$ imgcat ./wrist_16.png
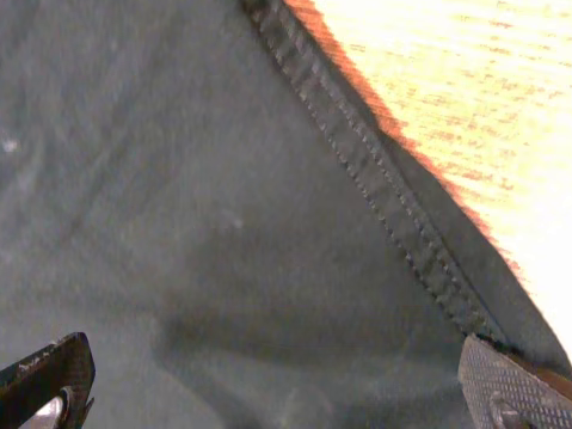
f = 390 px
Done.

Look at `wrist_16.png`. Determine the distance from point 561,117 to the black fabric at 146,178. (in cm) Roughly 10.7 centimetres
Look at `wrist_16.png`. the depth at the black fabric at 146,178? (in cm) Roughly 11.3 centimetres
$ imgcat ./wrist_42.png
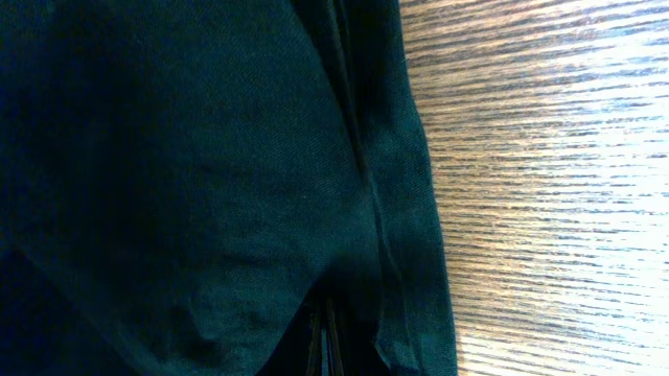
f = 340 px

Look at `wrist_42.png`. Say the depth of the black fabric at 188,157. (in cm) Roughly 8.6 centimetres
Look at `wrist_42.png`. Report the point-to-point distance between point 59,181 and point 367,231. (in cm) Roughly 9.7 centimetres
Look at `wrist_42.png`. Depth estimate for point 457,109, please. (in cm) Roughly 6.8 centimetres
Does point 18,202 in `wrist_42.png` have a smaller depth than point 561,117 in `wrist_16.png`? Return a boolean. False
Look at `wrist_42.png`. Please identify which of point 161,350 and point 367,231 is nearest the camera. Point 367,231
